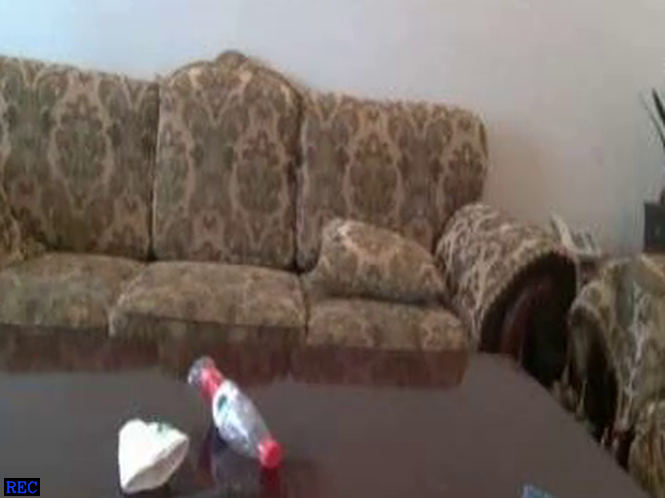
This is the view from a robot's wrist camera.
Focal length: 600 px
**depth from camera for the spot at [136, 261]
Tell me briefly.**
7.2 ft from the camera.

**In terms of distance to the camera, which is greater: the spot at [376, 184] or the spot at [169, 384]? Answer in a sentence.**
The spot at [376, 184] is the more distant one.

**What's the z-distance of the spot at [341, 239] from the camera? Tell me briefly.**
Somewhere near 6.7 ft.

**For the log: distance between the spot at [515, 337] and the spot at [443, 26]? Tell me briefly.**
Looks like 4.0 ft.

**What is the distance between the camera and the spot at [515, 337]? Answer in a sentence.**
Its depth is about 6.1 ft.

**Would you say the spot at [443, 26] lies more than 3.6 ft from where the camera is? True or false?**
True

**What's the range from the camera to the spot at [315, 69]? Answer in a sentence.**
The depth is 8.6 ft.

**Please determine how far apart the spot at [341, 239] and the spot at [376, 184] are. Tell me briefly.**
Around 1.2 ft.

